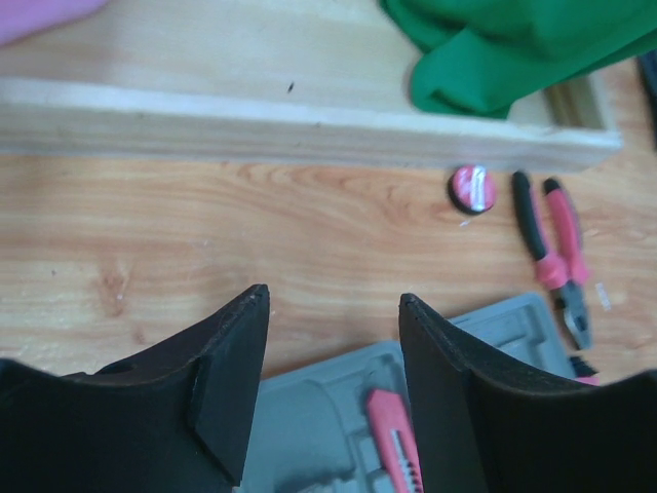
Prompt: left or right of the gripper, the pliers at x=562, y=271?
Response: right

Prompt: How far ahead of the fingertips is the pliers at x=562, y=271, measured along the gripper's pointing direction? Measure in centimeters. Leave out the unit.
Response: 12.2

